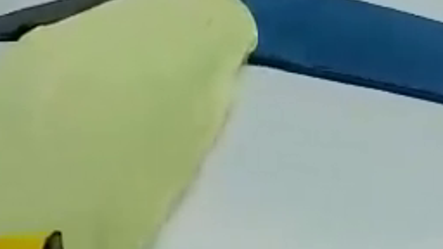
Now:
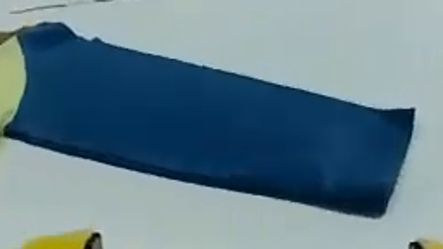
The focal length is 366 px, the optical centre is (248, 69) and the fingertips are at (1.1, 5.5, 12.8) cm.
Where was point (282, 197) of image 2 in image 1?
out of view
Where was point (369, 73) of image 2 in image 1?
out of view
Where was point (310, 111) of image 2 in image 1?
out of view
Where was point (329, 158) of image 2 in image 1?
out of view
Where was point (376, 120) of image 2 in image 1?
out of view
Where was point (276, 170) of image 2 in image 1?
out of view
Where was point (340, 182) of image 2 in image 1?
out of view
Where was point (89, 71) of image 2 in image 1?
[327, 13]
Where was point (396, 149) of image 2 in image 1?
out of view
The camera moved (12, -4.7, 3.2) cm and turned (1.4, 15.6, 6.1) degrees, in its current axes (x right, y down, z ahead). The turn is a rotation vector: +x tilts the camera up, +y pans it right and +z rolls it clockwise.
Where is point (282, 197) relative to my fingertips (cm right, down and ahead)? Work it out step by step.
Same point in image 1: out of view, so can't triangulate
Depth by eye ~ 18.9 cm
Right of the camera ~ 1.9 cm
Down from the camera ~ 7.0 cm
From the fingertips = (right, down, depth) - fingertips = (1.9, 7.0, 18.9) - (1.1, 5.5, 12.8) = (0.8, 1.5, 6.1) cm
Between the fingers? no
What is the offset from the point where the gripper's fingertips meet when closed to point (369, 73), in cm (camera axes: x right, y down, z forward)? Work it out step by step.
Same point in image 1: out of view, so can't triangulate
Depth by eye ~ 27.4 cm
Right of the camera ~ 9.4 cm
Down from the camera ~ 0.3 cm
From the fingertips = (right, down, depth) - fingertips = (9.4, 0.3, 27.4) - (1.1, 5.5, 12.8) = (8.3, -5.2, 14.6) cm
Between the fingers? no
